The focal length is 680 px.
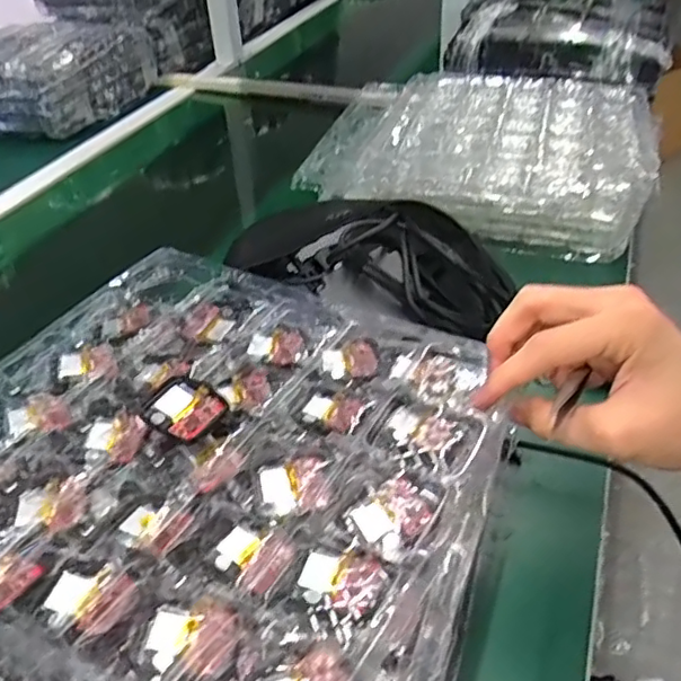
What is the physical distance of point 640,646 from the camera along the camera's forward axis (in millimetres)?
1044

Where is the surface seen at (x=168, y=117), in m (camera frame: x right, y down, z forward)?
(-0.332, -0.429, 1.308)

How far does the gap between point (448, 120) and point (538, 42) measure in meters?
0.337

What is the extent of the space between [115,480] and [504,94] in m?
0.720

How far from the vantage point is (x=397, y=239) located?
0.584 metres

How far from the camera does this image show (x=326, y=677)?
26.2cm

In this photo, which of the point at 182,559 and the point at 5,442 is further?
the point at 5,442

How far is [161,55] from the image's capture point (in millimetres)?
1266

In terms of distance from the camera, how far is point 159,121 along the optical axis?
130.2 centimetres

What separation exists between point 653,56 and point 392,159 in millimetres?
557

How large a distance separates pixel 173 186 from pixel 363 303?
0.994 m

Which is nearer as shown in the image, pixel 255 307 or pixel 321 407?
pixel 321 407

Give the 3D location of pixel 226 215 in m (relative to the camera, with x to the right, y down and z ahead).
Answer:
(-0.260, -0.283, 1.541)

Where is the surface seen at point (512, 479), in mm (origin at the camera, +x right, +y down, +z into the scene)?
(126, 102, 495)

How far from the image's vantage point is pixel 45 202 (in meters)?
1.130

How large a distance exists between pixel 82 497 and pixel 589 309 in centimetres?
28.0

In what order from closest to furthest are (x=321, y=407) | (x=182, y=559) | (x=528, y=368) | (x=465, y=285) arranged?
(x=182, y=559), (x=528, y=368), (x=321, y=407), (x=465, y=285)

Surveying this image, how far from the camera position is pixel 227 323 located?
18.05 inches

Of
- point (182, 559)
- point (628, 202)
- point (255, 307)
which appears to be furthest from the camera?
point (628, 202)

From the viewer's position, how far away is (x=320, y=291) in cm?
57.0

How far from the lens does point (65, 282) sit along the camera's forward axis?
4.731 ft

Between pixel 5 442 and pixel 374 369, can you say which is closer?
pixel 5 442

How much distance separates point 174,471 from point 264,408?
0.194 feet
